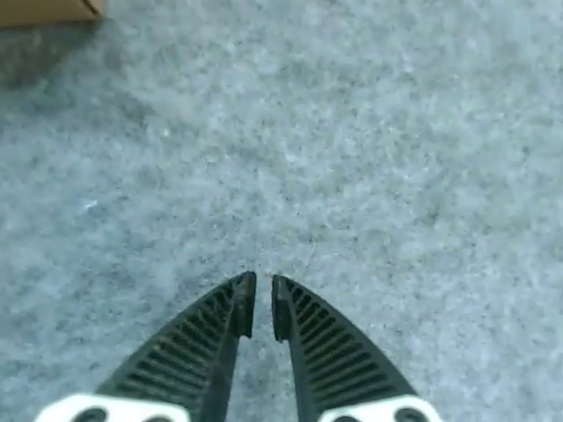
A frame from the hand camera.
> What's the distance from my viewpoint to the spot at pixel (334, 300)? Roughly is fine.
Around 14cm.
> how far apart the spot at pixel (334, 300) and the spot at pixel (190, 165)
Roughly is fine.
Around 7cm.
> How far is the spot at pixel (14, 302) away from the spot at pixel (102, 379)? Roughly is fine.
Around 4cm.
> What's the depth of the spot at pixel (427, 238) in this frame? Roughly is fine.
Around 14cm.
